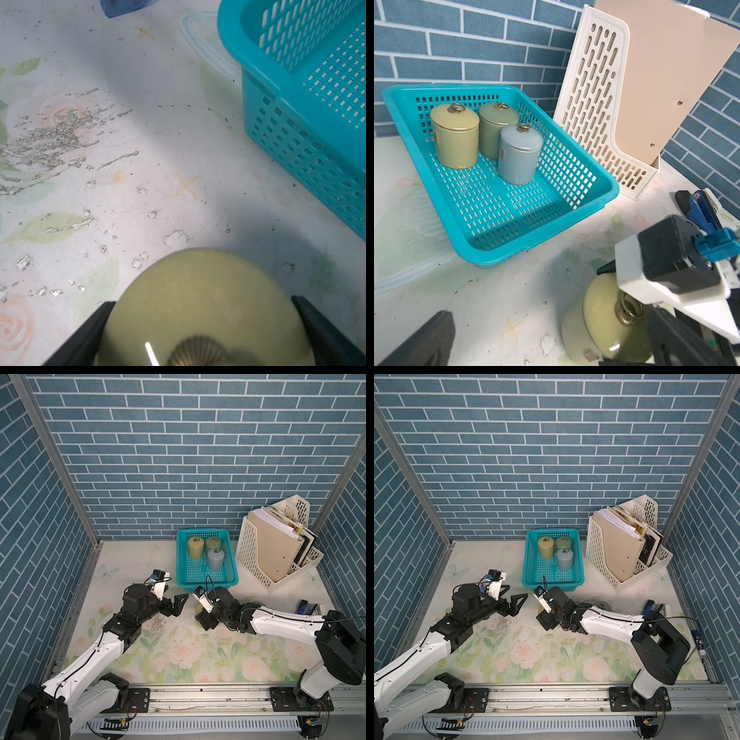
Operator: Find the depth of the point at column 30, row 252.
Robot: 0.181 meters
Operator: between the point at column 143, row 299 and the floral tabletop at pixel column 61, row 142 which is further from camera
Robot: the floral tabletop at pixel column 61, row 142
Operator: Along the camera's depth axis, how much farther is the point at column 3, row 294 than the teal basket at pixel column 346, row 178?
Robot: 0.041 meters
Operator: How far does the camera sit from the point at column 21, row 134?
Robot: 0.213 meters
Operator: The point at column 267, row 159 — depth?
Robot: 0.205 meters
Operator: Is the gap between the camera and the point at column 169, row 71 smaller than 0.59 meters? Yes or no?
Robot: yes
